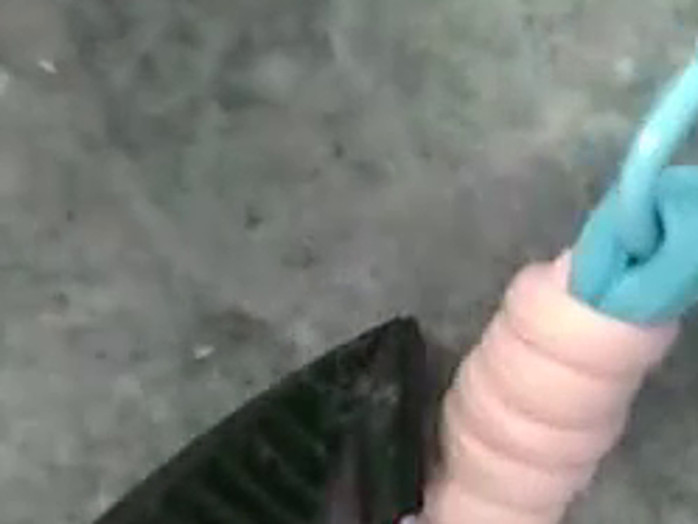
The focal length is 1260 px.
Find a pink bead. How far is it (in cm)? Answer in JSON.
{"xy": [539, 402], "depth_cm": 12.5}
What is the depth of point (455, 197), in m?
0.130
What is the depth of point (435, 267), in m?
0.133
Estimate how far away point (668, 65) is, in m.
0.126
